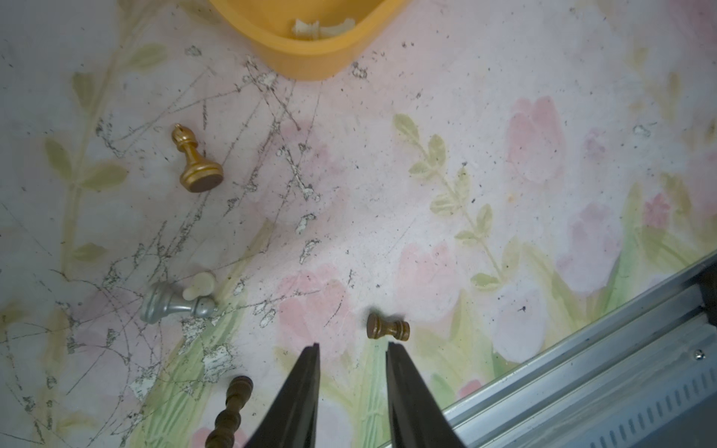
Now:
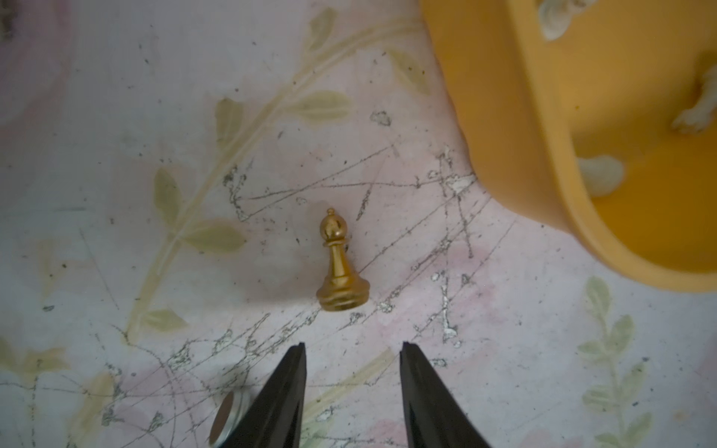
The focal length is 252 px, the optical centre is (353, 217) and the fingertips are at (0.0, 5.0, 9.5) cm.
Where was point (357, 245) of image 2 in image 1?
[211, 148]
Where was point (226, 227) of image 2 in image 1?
[110, 166]
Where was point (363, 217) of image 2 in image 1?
[208, 125]
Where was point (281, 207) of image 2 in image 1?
[145, 138]
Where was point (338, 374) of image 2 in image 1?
[237, 251]
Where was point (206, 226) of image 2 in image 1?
[95, 170]
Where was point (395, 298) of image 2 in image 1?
[255, 178]
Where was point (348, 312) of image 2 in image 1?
[224, 199]
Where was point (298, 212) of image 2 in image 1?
[159, 137]
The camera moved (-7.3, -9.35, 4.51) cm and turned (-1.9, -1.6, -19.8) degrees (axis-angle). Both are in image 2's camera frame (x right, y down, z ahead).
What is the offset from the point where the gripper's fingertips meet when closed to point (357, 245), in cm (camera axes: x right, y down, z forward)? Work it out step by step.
In image 1: (211, 148)
Lens distortion: small
Corrected for the turn = (211, 148) rotated by (1.9, 1.6, 19.8) degrees = (251, 97)
Disparity in y = 97 − 245 = -148 px
Pixels from centre = 97 − 217 = -120 px
Depth = (focal length × move down − pixels from centre × move ahead) / disparity = (252 × (-9.35) − (-120) × 4.51) / (-148) = (-2356.2 − (-541.2)) / (-148) = -1815 / (-148) = 12.3 cm
Right of the camera = (x − centre x) × depth / focal length = (357 − 353) × 12.3 / 252 = 0.2 cm
Down from the camera = (y − centre y) × depth / focal length = (245 − 217) × 12.3 / 252 = 1.4 cm
From the fingertips = (right, down, depth) − fingertips = (0.2, 1.4, 12.3) − (0.0, 5.0, 9.5) = (0.2, -3.6, 2.8) cm
Between the fingers? no
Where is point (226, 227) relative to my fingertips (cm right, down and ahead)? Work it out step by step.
In image 1: (110, 166)
Lens distortion: small
Corrected for the turn = (110, 166) rotated by (1.9, 1.6, 19.8) degrees = (153, 81)
Disparity in y = 81 − 227 = -146 px
Pixels from centre = 81 − 217 = -136 px
Depth = (focal length × move down − pixels from centre × move ahead) / disparity = (252 × (-9.35) − (-136) × 4.51) / (-146) = (-2356.2 − (-613.36)) / (-146) = -1742.84 / (-146) = 11.9 cm
Right of the camera = (x − centre x) × depth / focal length = (226 − 353) × 11.9 / 252 = -6.0 cm
Down from the camera = (y − centre y) × depth / focal length = (227 − 217) × 11.9 / 252 = 0.5 cm
From the fingertips = (right, down, depth) − fingertips = (-6.0, 0.5, 11.9) − (0.0, 5.0, 9.5) = (-6.0, -4.5, 2.4) cm
Between the fingers? no
